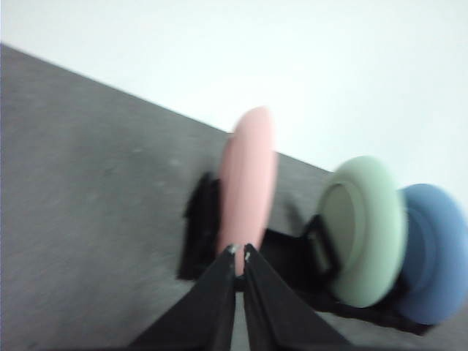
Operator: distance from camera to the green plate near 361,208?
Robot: 39.5 centimeters
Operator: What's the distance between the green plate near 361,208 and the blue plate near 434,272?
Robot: 13.3 centimeters
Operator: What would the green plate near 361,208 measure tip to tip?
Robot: 18.2 centimeters
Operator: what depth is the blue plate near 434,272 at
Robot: 42.0 centimeters
